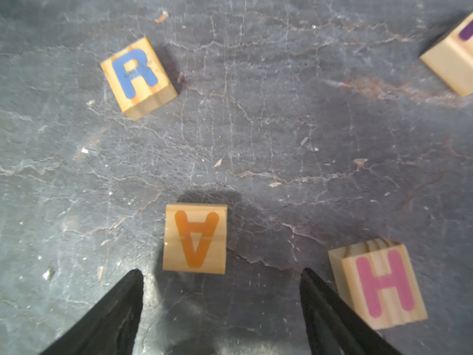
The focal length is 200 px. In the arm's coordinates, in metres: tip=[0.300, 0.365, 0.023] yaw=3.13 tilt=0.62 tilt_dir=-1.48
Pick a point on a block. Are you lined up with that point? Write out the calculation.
Block: pixel (194, 238)
Spot straight below the gripper: (224, 276)
Error right in the image ≈ -0.013 m
Error up in the image ≈ 0.021 m
Image right, in the arm's axes = (cos(yaw), sin(yaw)) = (cos(3.13), sin(3.13)) = (-1.000, 0.012)
Image up, in the arm's axes = (-sin(yaw), cos(yaw)) = (-0.012, -1.000)
Move = error right * image right + error up * image up = -0.013 * (-1.000, 0.012) + 0.021 * (-0.012, -1.000) = (0.013, -0.021) m
Goal = tip + move = (0.300, 0.365) + (0.013, -0.021) = (0.313, 0.344) m
Length of the move = sqrt(0.013^2 + (-0.021)^2) = 0.025 m
Lined up (within 0.02 m)? 0.025 >= 0.02, so no
